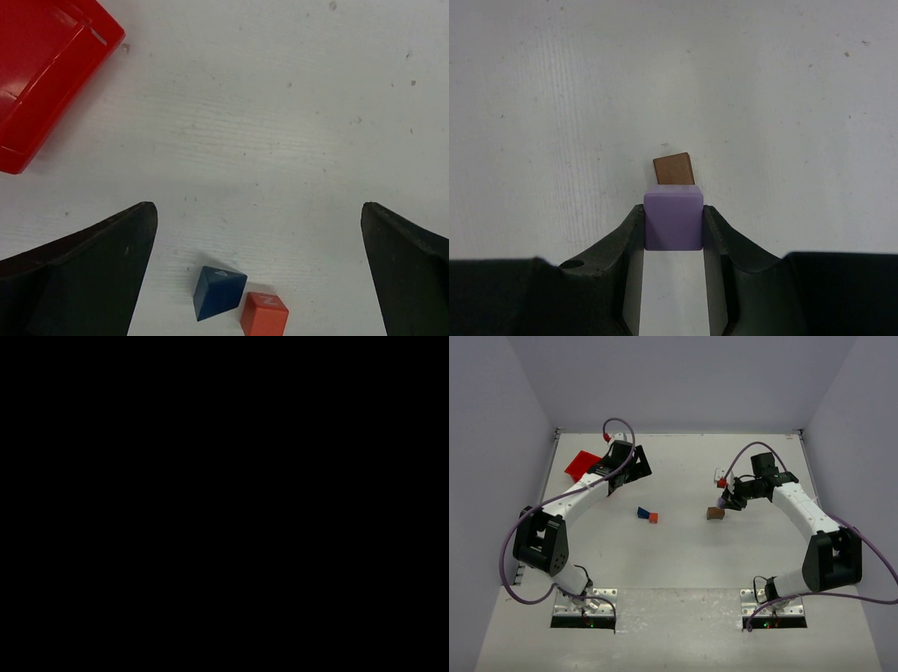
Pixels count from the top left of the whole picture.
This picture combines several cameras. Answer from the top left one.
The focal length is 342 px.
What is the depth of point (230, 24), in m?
0.277
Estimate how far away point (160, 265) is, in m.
0.275
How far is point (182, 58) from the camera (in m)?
0.268
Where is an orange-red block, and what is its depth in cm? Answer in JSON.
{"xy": [264, 317], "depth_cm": 27.3}
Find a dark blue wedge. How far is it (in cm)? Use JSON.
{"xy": [219, 291], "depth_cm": 26.4}
